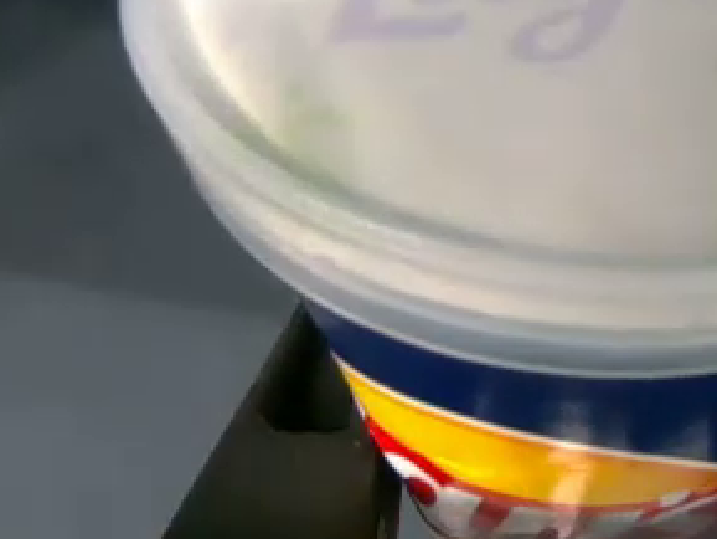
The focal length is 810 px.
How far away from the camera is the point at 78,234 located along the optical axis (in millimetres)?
353

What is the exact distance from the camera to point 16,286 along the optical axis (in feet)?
1.13

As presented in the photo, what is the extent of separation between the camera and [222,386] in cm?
30.7

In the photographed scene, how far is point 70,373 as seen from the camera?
320 millimetres

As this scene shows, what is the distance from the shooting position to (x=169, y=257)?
341 millimetres

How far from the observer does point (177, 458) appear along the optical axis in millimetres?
296

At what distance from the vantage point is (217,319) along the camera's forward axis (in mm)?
322

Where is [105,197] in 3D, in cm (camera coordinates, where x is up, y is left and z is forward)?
(3.0, 10.2, 36.1)

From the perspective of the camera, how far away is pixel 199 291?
330 mm

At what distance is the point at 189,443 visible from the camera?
0.978 ft
